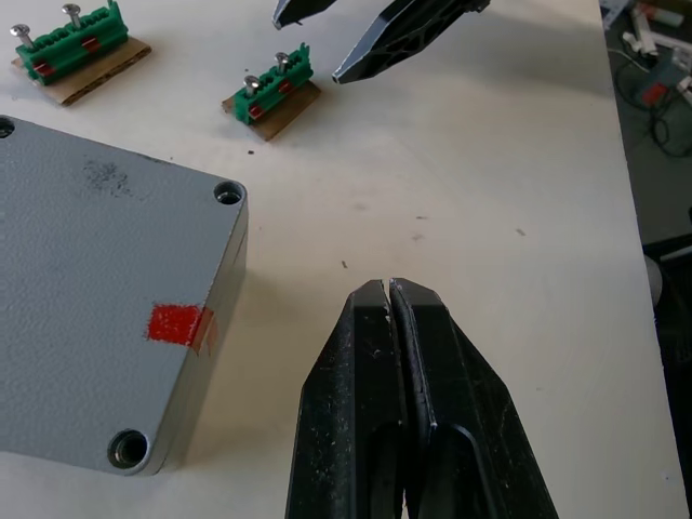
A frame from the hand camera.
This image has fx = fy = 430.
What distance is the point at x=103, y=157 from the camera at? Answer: 4.5 inches
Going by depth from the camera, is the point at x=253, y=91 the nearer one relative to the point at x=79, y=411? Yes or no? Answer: No
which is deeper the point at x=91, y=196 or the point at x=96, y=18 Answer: The point at x=96, y=18
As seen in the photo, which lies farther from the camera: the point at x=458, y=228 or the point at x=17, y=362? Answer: The point at x=458, y=228
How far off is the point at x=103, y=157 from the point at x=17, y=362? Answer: 2.2 inches
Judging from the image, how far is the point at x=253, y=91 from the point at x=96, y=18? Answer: 3.1 inches
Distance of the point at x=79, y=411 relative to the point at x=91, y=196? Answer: 2.1 inches
